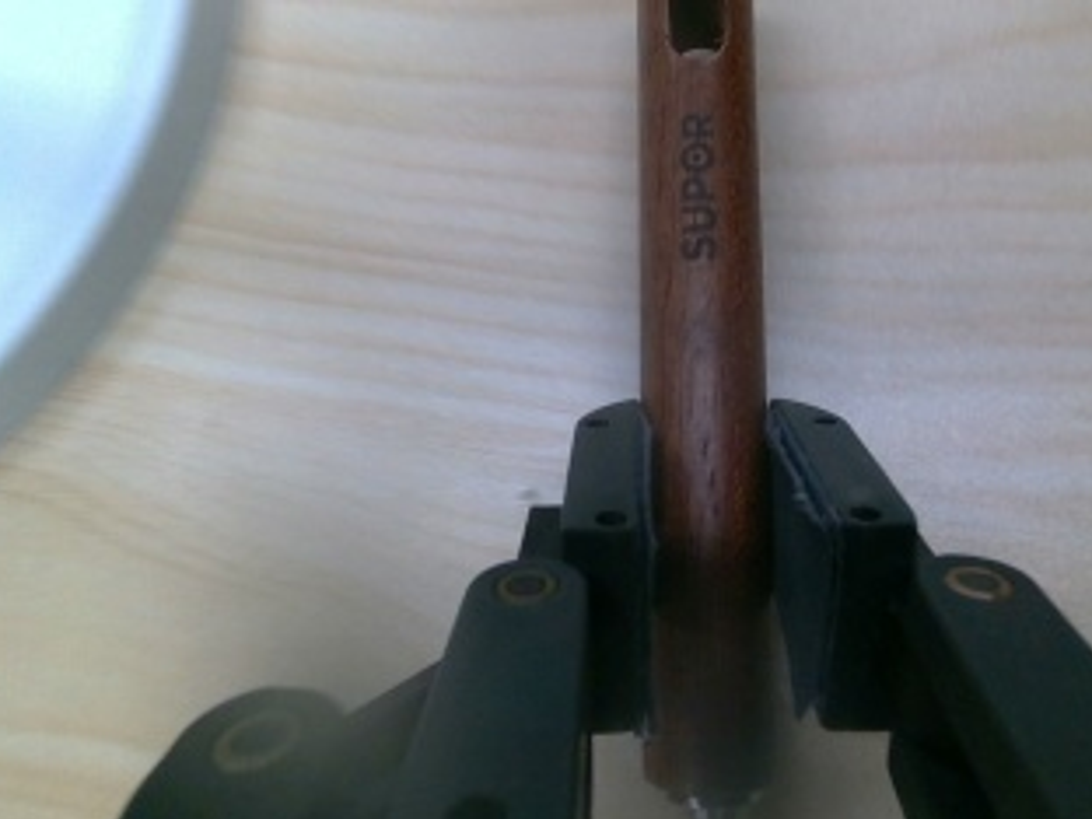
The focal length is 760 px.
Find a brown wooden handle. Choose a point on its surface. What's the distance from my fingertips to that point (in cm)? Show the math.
Where the fingertips would meet: at (696, 463), depth ≈ 11.2 cm
Brown wooden handle: at (701, 201), depth ≈ 9.2 cm
Ahead = object depth - fingertip depth = 9.2 - 11.2 = -2.0 cm
Right of the fingertips ≈ -0.1 cm
Down from the fingertips ≈ -3.3 cm
Total distance = √(ahead² + right² + down²) = √((-2.0)² + (-0.1)² + (-3.3)²) = 3.9 cm
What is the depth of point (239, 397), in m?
0.128
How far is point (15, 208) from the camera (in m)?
0.127
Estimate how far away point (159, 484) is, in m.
0.127
